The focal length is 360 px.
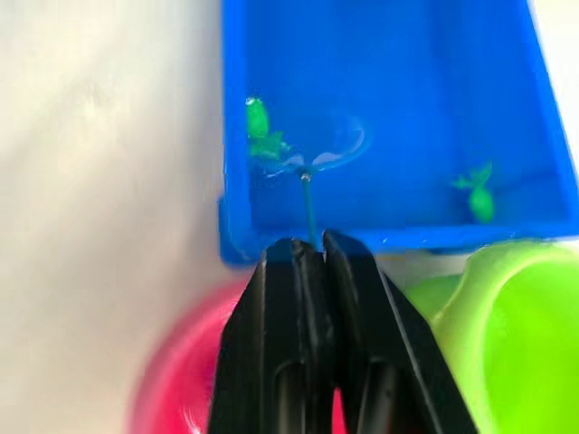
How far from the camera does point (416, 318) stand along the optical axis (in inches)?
2.46

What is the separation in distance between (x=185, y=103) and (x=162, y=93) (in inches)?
0.68

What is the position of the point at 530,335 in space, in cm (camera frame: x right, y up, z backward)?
(12.7, -6.4, -18.3)

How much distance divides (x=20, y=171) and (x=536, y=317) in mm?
300

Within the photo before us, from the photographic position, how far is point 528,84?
20.6cm

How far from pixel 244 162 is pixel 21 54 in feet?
0.590

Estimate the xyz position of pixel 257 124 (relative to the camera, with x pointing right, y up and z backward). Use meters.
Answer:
(-0.019, 0.055, -0.219)

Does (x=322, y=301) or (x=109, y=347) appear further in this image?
(x=109, y=347)

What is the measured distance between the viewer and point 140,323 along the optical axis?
0.667ft

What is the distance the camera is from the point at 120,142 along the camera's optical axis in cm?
22.6

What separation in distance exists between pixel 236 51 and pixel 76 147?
122 millimetres

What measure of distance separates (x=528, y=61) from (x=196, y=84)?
8.17 inches

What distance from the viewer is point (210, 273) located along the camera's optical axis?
8.41 inches

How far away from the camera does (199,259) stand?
0.707ft

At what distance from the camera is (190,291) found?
0.690ft

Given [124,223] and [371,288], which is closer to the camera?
[371,288]

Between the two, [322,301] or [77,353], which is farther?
[77,353]

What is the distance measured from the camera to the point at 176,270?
0.700 feet

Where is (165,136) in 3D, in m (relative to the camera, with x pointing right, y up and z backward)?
(-0.081, 0.051, -0.231)

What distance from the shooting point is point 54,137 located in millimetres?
219

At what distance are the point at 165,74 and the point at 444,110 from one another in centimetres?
19.9
